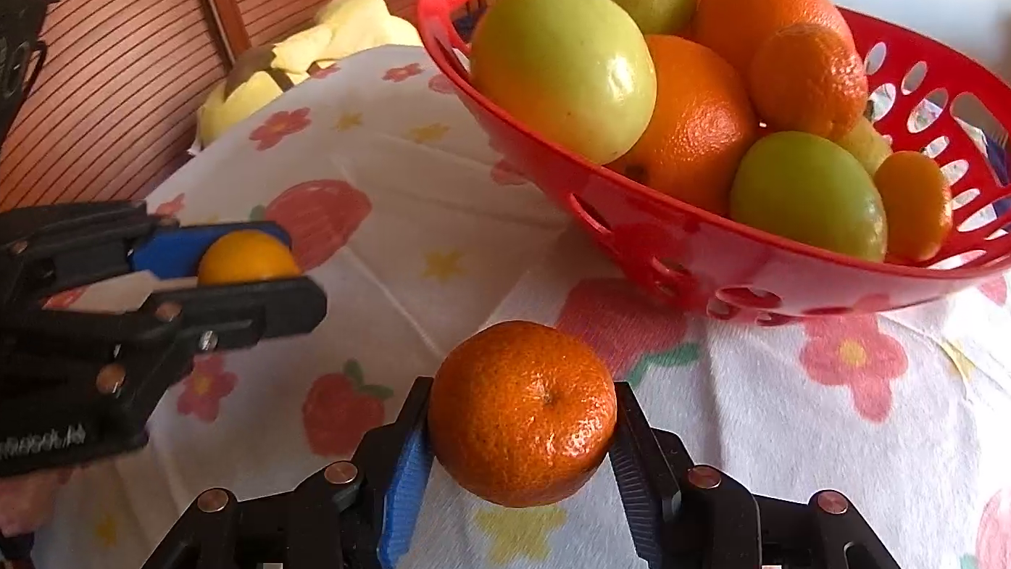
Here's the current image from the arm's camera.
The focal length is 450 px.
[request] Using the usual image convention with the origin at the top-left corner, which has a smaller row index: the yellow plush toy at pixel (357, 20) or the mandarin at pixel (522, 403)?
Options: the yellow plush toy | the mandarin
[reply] the yellow plush toy
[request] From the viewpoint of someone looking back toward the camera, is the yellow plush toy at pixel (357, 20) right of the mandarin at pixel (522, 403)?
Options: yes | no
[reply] yes
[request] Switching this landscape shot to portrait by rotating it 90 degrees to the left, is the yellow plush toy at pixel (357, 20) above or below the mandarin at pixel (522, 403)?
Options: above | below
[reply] below
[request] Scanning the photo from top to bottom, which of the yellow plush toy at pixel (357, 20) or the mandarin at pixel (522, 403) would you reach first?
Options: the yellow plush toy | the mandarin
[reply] the yellow plush toy
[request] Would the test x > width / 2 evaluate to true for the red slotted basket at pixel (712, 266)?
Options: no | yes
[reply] yes
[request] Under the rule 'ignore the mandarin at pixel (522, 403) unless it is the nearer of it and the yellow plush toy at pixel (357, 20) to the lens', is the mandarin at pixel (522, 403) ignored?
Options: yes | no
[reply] no
